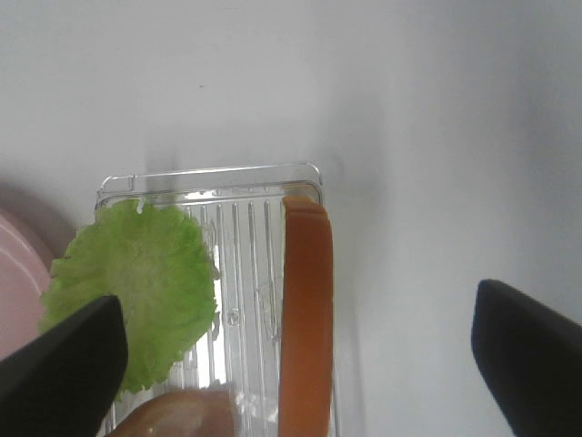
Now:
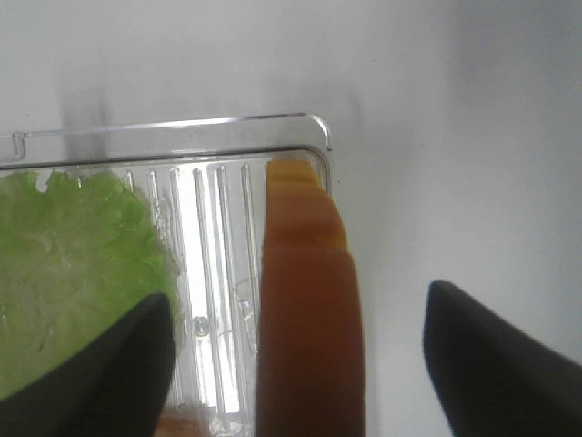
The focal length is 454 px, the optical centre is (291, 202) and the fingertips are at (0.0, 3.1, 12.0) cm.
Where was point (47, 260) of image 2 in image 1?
[135, 261]
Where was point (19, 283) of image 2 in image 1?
[118, 275]
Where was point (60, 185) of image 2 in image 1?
[147, 211]
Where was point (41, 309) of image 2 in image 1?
[128, 295]
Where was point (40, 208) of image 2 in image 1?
[135, 225]
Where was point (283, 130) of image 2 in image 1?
[292, 174]
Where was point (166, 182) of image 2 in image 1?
[213, 212]
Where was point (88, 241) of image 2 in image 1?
[160, 251]
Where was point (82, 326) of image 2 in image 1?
[151, 312]
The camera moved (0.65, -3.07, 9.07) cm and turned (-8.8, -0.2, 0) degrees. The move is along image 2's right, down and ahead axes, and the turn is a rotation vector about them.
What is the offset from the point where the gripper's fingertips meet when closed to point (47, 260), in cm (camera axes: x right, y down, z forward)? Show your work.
In image 1: (135, 261)
Lens distortion: small
Without the rotation = (135, 261) rotated by (8.8, 0.2, 0) degrees = (138, 191)
Disparity in x = 138 - 47 = 91 px
Pixels from centre = 138 - 291 = -153 px
Depth = (focal length * move right - pixels from centre * move ahead) / disparity = (454 * 0.65 - (-153) * 9.07) / 91 = (295.1 - (-1387.71)) / 91 = 1682.81 / 91 = 18.5 cm
Right of the camera = (x - centre x) * depth / focal length = (47 - 291) * 18.5 / 454 = -9.9 cm
Down from the camera = (y - centre y) * depth / focal length = (260 - 202) * 18.5 / 454 = 2.4 cm
From the fingertips = (right, down, depth) - fingertips = (-9.9, 2.4, 18.5) - (0.0, 3.1, 12.0) = (-9.9, -0.7, 6.5) cm
Between the fingers? no
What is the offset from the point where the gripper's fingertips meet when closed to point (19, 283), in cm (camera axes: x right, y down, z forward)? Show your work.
In image 1: (118, 275)
Lens distortion: small
Without the rotation = (118, 275) rotated by (8.8, 0.2, 0) degrees = (122, 205)
Disparity in x = 122 - 19 = 103 px
Pixels from centre = 122 - 291 = -169 px
Depth = (focal length * move right - pixels from centre * move ahead) / disparity = (454 * 0.65 - (-169) * 9.07) / 103 = (295.1 - (-1532.83)) / 103 = 1827.93 / 103 = 17.7 cm
Right of the camera = (x - centre x) * depth / focal length = (19 - 291) * 17.7 / 454 = -10.6 cm
Down from the camera = (y - centre y) * depth / focal length = (283 - 202) * 17.7 / 454 = 3.2 cm
From the fingertips = (right, down, depth) - fingertips = (-10.6, 3.2, 17.7) - (0.0, 3.1, 12.0) = (-10.6, 0.1, 5.7) cm
Between the fingers? no
